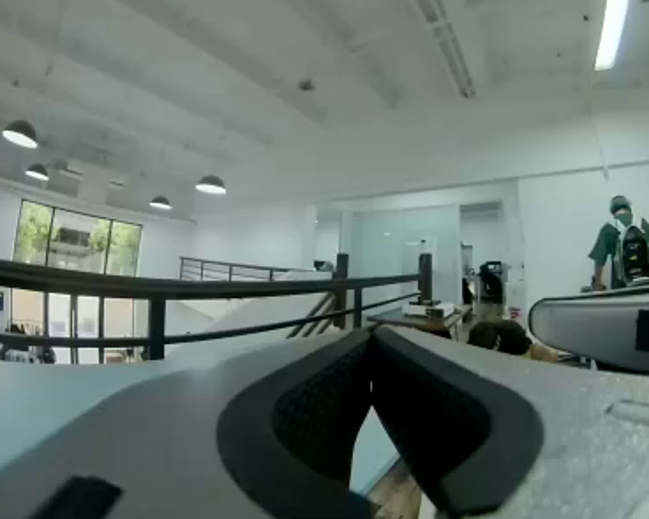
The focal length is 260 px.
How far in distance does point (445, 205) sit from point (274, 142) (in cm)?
368.7

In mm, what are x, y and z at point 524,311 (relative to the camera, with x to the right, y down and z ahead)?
(2345, 753, 2724)

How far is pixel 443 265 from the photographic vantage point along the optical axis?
4763mm

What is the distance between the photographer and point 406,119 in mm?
3373

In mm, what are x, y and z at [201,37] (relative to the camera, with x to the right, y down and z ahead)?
(-1658, -2580, 2483)

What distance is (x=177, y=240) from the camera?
7512 mm

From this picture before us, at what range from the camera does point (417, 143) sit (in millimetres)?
3303

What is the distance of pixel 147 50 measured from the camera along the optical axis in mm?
2625

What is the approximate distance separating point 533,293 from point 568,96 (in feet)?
8.30

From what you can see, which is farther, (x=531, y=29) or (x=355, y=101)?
(x=355, y=101)

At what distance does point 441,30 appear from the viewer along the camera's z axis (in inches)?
70.67

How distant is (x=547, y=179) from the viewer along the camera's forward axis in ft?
7.75

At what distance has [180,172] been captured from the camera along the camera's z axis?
638.9 cm

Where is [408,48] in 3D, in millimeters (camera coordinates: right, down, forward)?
(924, -2449, 2365)

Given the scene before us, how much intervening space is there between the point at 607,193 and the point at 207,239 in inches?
318.42

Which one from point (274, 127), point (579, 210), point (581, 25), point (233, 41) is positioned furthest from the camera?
point (274, 127)

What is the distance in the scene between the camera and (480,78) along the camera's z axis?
2.36 m

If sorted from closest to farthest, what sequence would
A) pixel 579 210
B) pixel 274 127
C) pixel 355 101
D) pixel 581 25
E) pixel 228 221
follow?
pixel 581 25 < pixel 579 210 < pixel 355 101 < pixel 274 127 < pixel 228 221

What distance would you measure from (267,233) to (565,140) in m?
5.30

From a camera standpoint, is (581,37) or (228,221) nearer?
(581,37)

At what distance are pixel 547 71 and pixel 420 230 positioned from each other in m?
3.53

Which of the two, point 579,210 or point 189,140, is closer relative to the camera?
point 579,210

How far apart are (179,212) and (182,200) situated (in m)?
0.35
